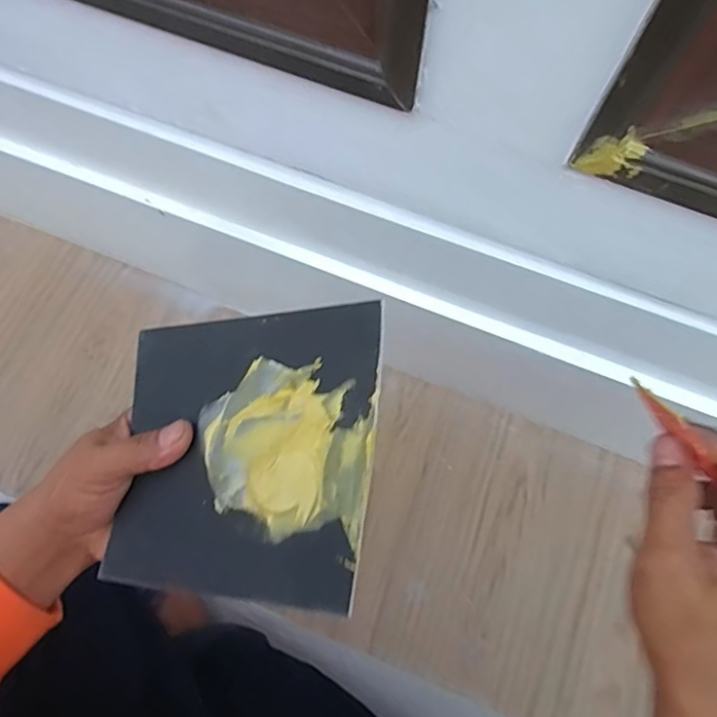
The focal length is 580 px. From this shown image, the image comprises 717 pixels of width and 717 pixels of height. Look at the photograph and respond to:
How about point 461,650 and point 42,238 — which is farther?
point 42,238

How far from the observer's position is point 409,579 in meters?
0.63

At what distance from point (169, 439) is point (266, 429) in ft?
0.19

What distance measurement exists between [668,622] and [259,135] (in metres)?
0.40

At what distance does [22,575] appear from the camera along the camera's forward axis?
0.36m

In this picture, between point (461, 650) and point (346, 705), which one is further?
point (461, 650)

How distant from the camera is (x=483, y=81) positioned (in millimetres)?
331

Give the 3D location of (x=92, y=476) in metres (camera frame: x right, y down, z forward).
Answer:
(-0.151, 0.067, 0.332)

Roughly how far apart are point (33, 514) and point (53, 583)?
54mm

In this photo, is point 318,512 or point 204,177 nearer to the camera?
point 318,512

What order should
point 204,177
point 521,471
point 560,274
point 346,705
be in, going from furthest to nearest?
1. point 204,177
2. point 521,471
3. point 346,705
4. point 560,274

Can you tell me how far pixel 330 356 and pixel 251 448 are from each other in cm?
6.7

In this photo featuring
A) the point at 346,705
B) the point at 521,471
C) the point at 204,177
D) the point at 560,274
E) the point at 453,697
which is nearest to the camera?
the point at 560,274

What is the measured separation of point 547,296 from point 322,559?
26.86 inches

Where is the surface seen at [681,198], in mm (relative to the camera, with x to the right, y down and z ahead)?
(182, -90, 330)

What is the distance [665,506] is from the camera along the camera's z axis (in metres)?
0.30

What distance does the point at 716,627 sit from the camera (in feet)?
0.90

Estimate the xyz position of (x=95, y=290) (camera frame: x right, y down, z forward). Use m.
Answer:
(-0.329, -0.085, 0.733)

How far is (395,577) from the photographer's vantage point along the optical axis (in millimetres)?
628

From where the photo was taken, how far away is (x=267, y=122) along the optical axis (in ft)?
1.40

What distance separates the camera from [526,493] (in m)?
0.67

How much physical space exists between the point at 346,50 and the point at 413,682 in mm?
572

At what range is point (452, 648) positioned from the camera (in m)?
0.61
